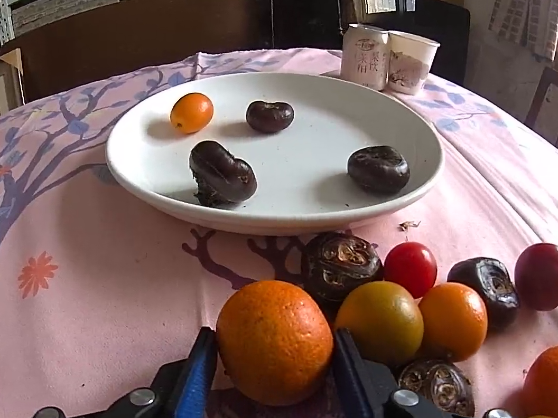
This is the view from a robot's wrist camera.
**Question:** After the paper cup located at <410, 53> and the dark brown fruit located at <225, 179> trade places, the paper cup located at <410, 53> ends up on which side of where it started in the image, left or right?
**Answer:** left

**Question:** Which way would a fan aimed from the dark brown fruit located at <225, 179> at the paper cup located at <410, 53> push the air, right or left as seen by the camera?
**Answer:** right

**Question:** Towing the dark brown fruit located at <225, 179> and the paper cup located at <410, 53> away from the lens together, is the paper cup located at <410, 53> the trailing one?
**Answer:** no

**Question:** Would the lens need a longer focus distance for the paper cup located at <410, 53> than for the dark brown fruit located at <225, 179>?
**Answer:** yes

